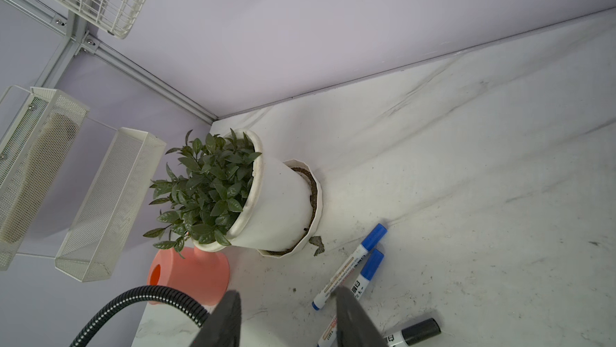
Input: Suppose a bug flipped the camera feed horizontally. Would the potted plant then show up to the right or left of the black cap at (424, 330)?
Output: right
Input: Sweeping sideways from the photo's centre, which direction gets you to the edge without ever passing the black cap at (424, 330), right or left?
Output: left
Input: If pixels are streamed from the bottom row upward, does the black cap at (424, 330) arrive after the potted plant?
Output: no
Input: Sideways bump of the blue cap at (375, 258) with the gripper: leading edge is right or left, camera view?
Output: right
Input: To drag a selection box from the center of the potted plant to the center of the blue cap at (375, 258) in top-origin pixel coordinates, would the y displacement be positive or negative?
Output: positive
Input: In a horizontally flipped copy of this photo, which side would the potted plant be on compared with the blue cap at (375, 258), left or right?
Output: right
